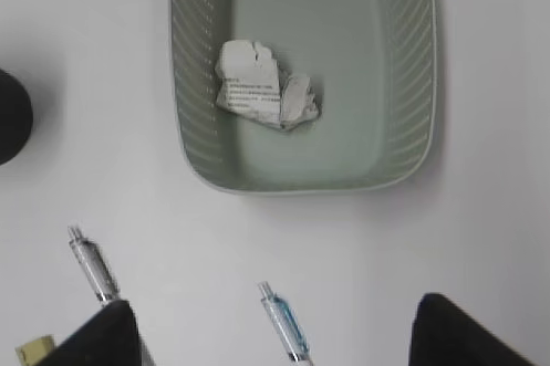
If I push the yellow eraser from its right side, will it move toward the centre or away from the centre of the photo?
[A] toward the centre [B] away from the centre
B
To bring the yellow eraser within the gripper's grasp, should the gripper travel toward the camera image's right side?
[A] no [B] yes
A
